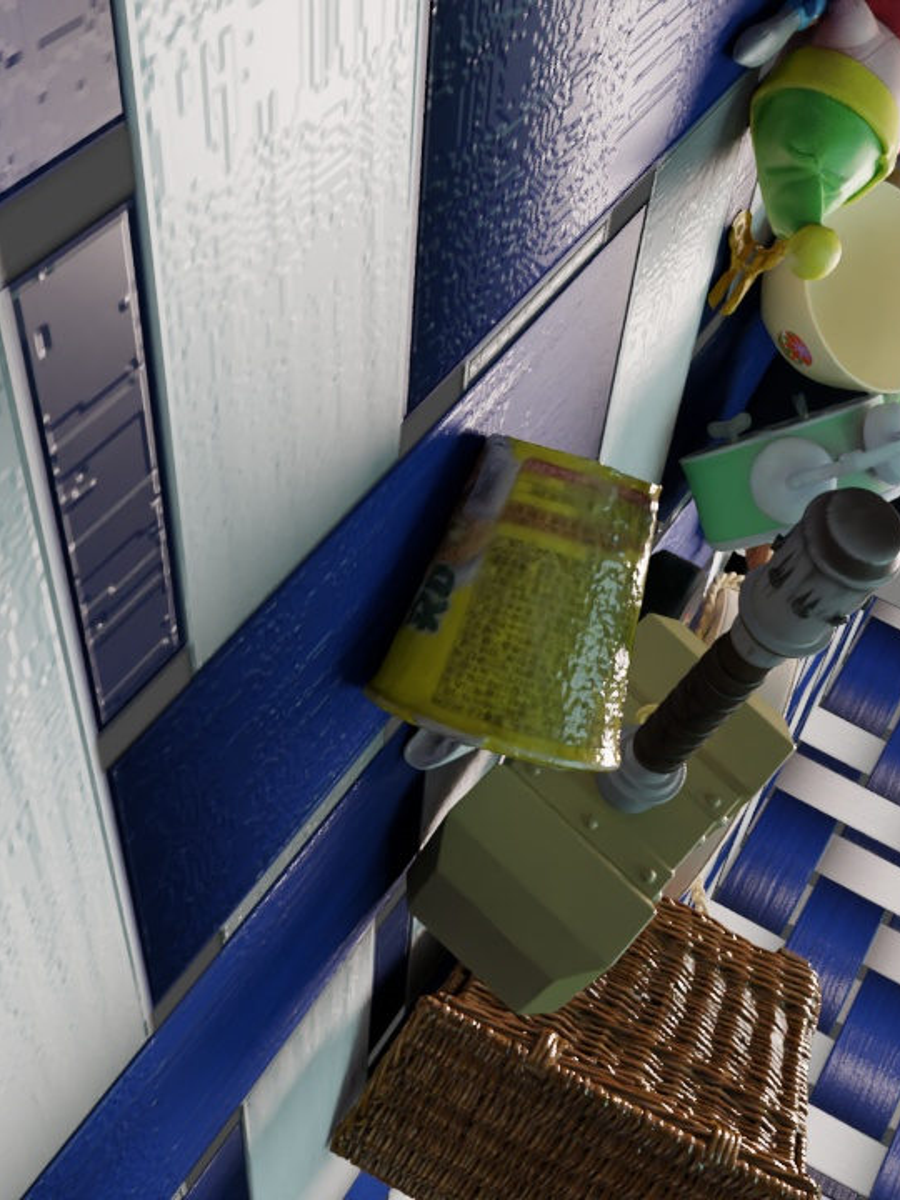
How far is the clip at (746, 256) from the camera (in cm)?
77.5
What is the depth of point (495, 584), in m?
0.52
